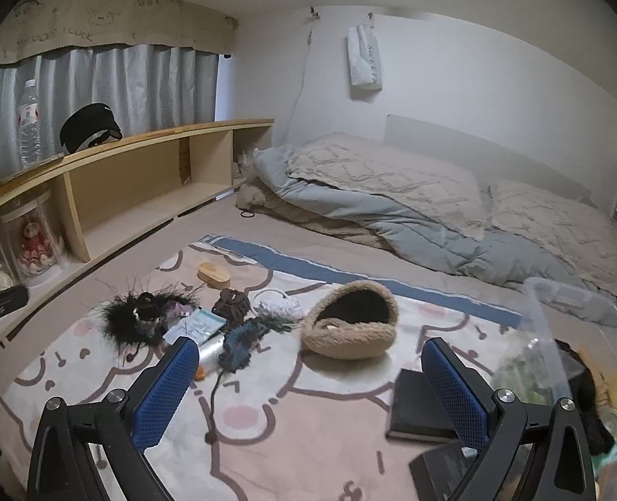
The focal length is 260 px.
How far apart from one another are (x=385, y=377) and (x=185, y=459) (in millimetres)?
322

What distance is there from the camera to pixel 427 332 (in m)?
0.447

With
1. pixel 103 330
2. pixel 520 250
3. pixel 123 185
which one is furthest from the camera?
pixel 123 185

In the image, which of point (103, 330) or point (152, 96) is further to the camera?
point (152, 96)

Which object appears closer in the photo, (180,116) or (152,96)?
(152,96)

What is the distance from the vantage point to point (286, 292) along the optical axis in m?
0.541

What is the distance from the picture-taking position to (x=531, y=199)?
26.40 inches

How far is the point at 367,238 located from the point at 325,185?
21.2cm

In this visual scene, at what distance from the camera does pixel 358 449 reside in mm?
263

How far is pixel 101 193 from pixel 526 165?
5.646 feet

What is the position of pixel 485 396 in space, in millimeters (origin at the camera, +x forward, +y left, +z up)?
(61, -57, -46)

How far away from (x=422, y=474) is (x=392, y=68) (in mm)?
1308

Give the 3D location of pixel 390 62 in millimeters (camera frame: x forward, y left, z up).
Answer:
(902, -356, 838)

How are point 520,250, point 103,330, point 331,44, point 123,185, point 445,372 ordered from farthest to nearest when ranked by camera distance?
point 331,44 → point 123,185 → point 520,250 → point 103,330 → point 445,372

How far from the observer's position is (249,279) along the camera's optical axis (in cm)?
56.4

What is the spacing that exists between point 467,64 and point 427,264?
930 mm

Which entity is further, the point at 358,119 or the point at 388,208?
the point at 358,119

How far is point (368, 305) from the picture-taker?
0.443 meters

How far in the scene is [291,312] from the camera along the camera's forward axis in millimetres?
463

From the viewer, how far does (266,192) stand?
869 millimetres

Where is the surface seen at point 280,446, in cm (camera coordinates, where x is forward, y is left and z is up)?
(26.4, 3.7, -24.9)

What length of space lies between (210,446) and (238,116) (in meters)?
1.450

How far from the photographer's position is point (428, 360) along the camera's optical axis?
0.314 feet
